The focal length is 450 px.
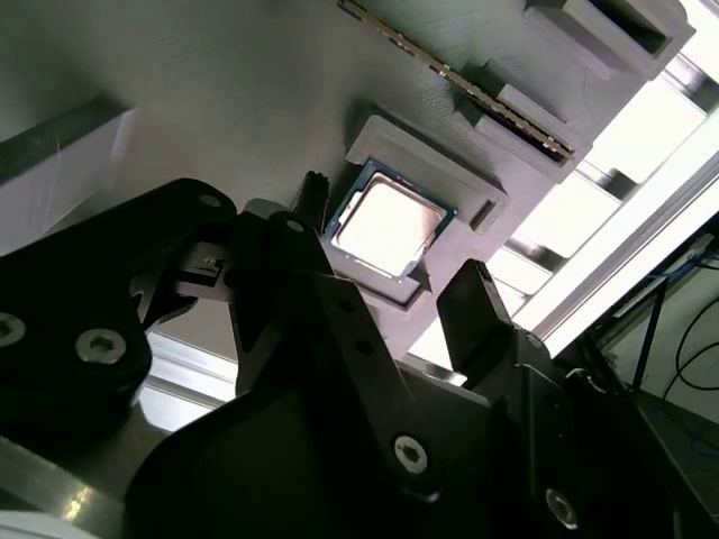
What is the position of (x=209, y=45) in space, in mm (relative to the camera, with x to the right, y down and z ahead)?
(-47, -70, 139)

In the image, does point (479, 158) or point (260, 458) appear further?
point (479, 158)

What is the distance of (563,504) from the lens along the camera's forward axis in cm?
6.8

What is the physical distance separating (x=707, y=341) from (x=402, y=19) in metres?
1.448

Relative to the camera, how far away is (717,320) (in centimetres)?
115.5

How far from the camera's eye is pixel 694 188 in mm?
174

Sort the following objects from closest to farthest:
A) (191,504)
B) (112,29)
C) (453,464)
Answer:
(191,504) → (453,464) → (112,29)

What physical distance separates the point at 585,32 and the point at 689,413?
1.841 meters

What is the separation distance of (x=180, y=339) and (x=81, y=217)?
0.074m

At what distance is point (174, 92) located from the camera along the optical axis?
146 millimetres

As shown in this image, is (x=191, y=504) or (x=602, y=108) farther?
(x=602, y=108)

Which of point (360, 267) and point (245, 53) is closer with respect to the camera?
point (245, 53)

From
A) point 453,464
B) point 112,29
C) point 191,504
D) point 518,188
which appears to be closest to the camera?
point 191,504

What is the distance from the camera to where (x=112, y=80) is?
14.4 cm

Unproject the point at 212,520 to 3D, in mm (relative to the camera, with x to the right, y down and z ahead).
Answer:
(-17, 30, 52)

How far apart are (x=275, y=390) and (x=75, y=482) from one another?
3.0cm

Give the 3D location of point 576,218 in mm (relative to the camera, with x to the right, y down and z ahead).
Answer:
(90, -20, 182)

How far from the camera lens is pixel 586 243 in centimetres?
18.8

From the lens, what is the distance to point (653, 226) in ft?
0.603

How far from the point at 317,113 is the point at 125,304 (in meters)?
0.101

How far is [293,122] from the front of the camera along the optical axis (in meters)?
0.152

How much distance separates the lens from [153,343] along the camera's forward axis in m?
0.217

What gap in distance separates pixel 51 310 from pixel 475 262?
0.122 m
